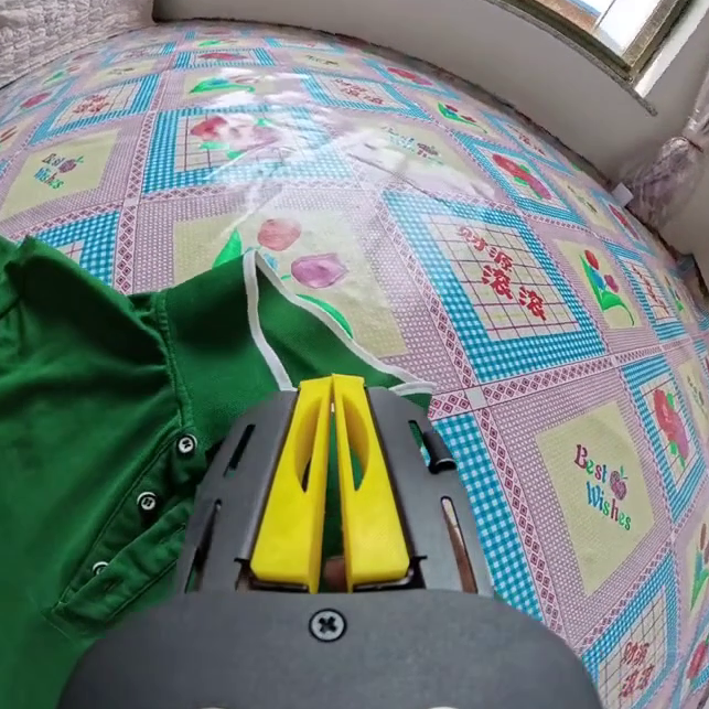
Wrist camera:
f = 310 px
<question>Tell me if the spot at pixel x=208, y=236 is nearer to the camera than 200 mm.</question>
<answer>No</answer>
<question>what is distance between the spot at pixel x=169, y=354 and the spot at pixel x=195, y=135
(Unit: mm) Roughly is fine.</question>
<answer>342 mm</answer>
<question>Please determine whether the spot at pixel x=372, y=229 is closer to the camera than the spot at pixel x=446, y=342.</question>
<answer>No</answer>
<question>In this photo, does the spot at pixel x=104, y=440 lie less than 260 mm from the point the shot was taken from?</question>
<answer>Yes</answer>
